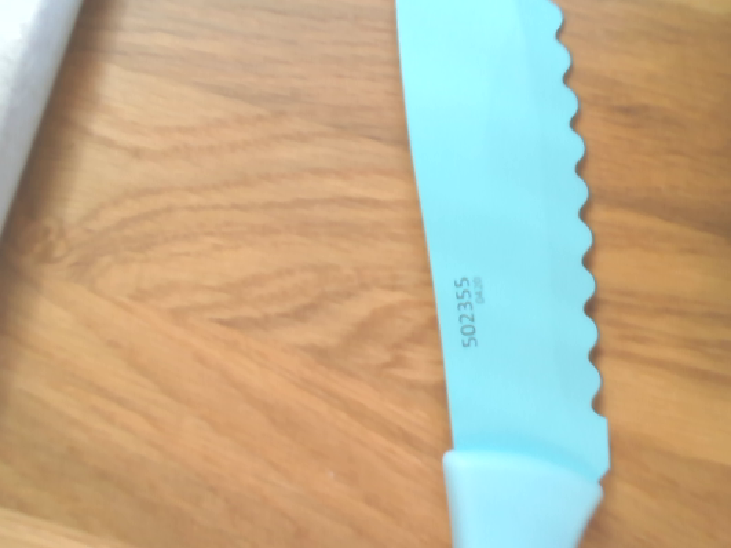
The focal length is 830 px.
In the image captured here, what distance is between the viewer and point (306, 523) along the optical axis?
18.3 centimetres

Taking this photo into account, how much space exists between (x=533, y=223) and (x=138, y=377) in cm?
9.3

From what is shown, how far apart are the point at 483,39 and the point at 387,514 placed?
4.21 inches

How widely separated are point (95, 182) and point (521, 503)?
115mm

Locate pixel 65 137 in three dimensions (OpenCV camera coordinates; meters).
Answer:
(-0.067, -0.031, 0.187)

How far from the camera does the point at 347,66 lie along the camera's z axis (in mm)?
188

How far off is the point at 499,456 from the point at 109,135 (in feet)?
0.36

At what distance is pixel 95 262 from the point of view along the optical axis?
0.18 metres

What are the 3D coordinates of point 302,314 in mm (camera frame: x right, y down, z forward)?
(-14, 9, 185)

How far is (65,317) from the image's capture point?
18.5 centimetres

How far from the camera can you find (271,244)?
7.33 inches

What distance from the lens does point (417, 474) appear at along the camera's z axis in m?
0.18

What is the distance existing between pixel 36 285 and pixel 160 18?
0.07 m

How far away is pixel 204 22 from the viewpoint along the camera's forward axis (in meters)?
0.19

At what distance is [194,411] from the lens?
0.603 ft

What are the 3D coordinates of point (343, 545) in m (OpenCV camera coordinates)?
(-0.005, 0.059, 0.183)

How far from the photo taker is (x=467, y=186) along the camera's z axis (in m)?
0.18

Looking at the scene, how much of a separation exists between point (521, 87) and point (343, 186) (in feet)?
0.15
